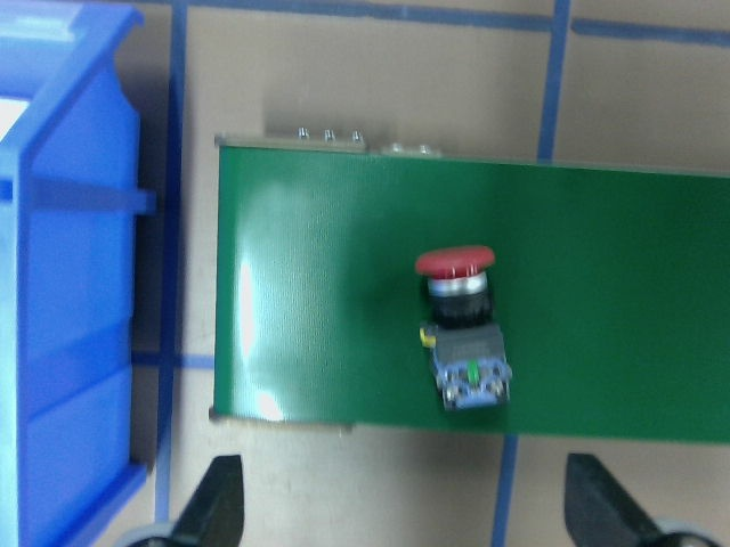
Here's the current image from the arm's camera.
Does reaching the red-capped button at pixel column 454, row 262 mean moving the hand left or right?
To bring the tool in line with the red-capped button at pixel column 454, row 262, nudge it right.

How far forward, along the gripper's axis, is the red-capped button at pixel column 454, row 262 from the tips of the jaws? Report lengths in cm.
The forward offset of the red-capped button at pixel column 454, row 262 from the gripper's fingertips along the gripper's pointing direction is 12.0 centimeters.

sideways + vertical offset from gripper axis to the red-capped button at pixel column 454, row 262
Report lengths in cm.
The in-plane displacement from the gripper axis to the red-capped button at pixel column 454, row 262 amounts to 3.1 centimeters right and 5.1 centimeters up.

